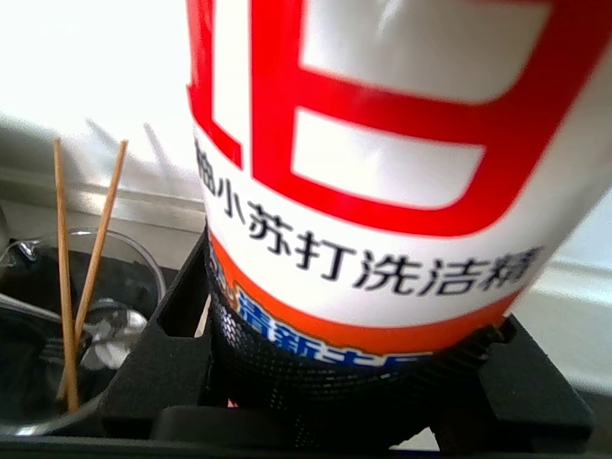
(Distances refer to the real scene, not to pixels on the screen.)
Going straight from pixel [16, 313] to pixel [21, 44] covers 22.6 centimeters.
From pixel [76, 313] to pixel [602, 289] it is 51.0 centimeters.
Pixel [21, 44] sits 33.6 centimeters from the camera.
The actual distance between pixel [27, 42] and pixel [80, 64] is close to 4.4 centimeters.
The picture puts pixel [27, 42] at a depth of 33.3 centimeters.
The range from the camera to pixel [78, 100] is 37.1 centimeters.
The distance from the camera to pixel [80, 64] comes out to 34.2 centimeters.
The front-to-back separation from pixel [16, 313] back to pixel [602, 289] is 10.3 centimeters.
